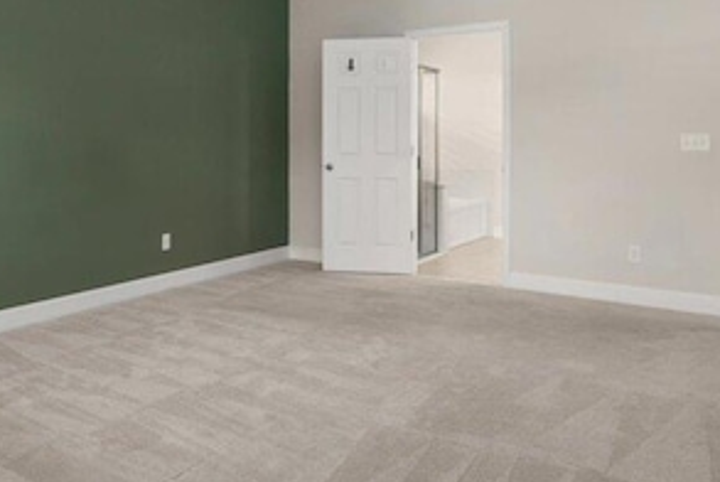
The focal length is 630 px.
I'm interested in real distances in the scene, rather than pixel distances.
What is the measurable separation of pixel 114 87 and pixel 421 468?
3.36 m

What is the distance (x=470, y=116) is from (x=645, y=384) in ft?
19.0

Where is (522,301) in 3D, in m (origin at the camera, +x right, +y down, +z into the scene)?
(1.14, 0.41, 5.03)

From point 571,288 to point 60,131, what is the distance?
4.01 m

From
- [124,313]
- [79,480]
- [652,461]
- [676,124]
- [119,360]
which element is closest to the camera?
[79,480]

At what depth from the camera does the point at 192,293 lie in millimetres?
4801

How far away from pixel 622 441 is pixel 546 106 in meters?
3.20

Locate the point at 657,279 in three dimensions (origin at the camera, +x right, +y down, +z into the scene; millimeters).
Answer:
(2081, 229, 5056)

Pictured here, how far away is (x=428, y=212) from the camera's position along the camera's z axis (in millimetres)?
6886

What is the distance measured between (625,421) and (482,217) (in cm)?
579

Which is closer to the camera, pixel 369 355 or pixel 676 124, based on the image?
pixel 369 355

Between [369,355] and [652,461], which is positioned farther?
[369,355]

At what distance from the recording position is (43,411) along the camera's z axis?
102 inches

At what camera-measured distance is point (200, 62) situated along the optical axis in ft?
16.7

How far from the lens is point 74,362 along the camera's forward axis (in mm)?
3177

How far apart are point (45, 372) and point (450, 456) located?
6.42 feet

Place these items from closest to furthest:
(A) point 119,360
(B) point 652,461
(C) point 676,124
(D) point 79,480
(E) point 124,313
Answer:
(D) point 79,480 → (B) point 652,461 → (A) point 119,360 → (E) point 124,313 → (C) point 676,124

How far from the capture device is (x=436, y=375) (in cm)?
331

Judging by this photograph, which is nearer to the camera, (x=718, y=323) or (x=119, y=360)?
(x=119, y=360)

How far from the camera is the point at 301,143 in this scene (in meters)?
6.30

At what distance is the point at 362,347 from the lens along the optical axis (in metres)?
3.68

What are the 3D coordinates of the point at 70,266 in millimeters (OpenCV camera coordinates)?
(-1996, 174, 4084)

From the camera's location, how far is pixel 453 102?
857cm
